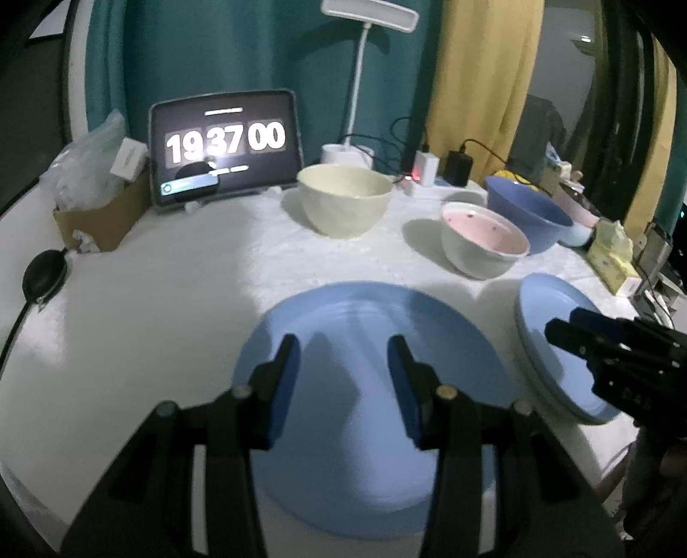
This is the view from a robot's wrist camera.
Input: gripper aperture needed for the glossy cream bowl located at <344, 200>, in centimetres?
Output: About 10.0 centimetres.
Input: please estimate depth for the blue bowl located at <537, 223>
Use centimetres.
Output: About 27.5 centimetres from the camera.
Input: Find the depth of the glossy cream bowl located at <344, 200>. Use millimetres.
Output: Its depth is about 266 millimetres.
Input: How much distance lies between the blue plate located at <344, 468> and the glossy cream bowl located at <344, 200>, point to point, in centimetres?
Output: Close to 23.7 centimetres.
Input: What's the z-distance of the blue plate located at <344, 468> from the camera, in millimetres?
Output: 126 millimetres or so.
